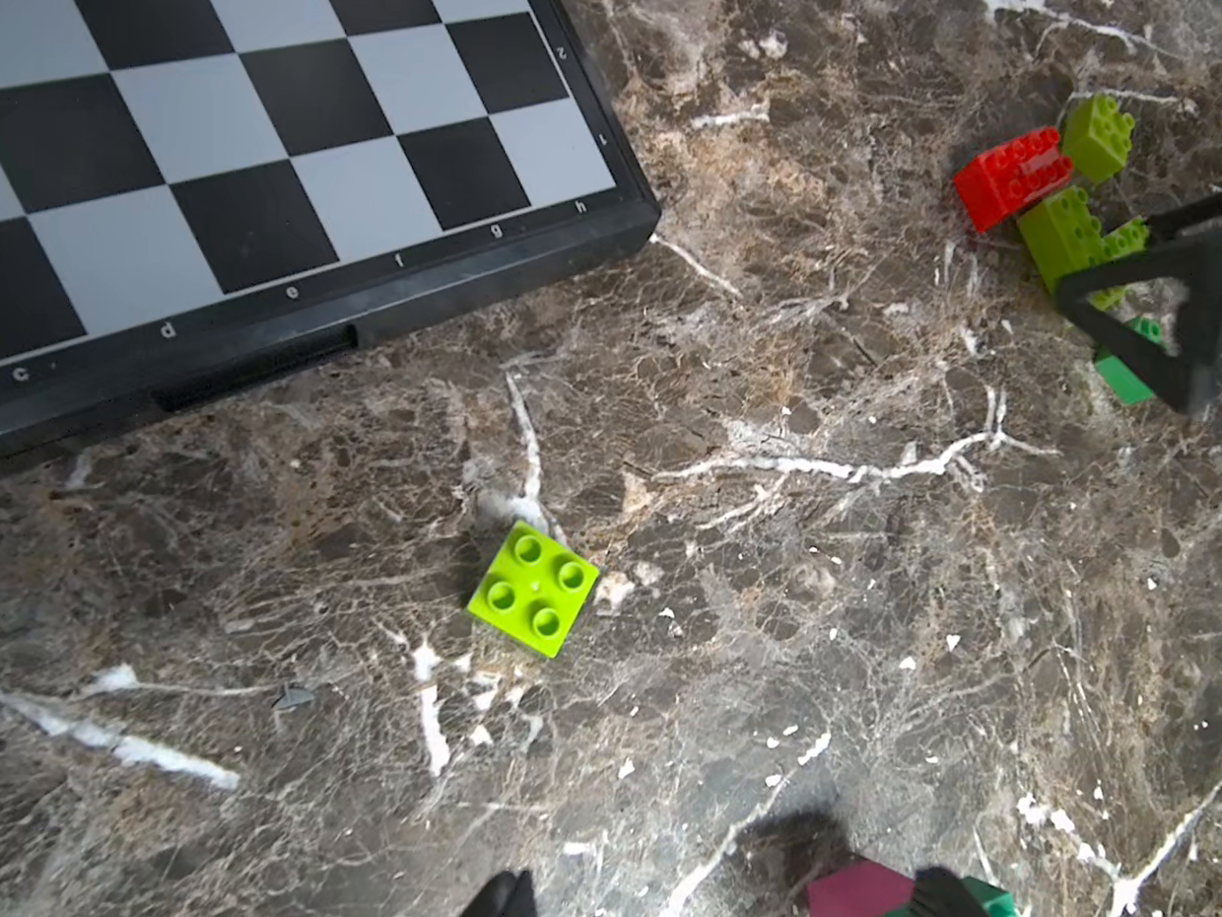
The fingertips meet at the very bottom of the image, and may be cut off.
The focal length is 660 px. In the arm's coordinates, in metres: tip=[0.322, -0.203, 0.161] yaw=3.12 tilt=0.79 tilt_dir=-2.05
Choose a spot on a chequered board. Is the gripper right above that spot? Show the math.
Chequered board: at (139, 151)
Going straight down, the gripper lands at: (534, 773)
Offset right in the image ≈ -0.120 m
Offset up in the image ≈ 0.159 m
Image right, in the arm's axes = (cos(yaw), sin(yaw)) = (cos(3.12), sin(3.12)) = (-1.000, 0.022)
Image up, in the arm's axes = (-sin(yaw), cos(yaw)) = (-0.022, -1.000)
Move = offset right × image right + offset up × image up = -0.120 × (-1.000, 0.022) + 0.159 × (-0.022, -1.000) = (0.117, -0.162) m
Goal = tip + move = (0.322, -0.203) + (0.117, -0.162) = (0.439, -0.365) m
Distance to move = √(0.117² + (-0.162)²) = 0.200 m
Lined up (within 0.02 m)? 0.200 ≥ 0.02, so no
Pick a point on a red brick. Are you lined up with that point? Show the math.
Red brick: at (1008, 176)
Going straight down, the gripper lands at: (534, 773)
Offset right in the image ≈ 0.222 m
Offset up in the image ≈ 0.267 m
Image right, in the arm's axes = (cos(yaw), sin(yaw)) = (cos(3.12), sin(3.12)) = (-1.000, 0.022)
Image up, in the arm's axes = (-sin(yaw), cos(yaw)) = (-0.022, -1.000)
Move = offset right × image right + offset up × image up = 0.222 × (-1.000, 0.022) + 0.267 × (-0.022, -1.000) = (-0.228, -0.262) m
Goal = tip + move = (0.322, -0.203) + (-0.228, -0.262) = (0.094, -0.465) m
Distance to move = √((-0.228)² + (-0.262)²) = 0.347 m
Lined up (within 0.02 m)? 0.347 ≥ 0.02, so no
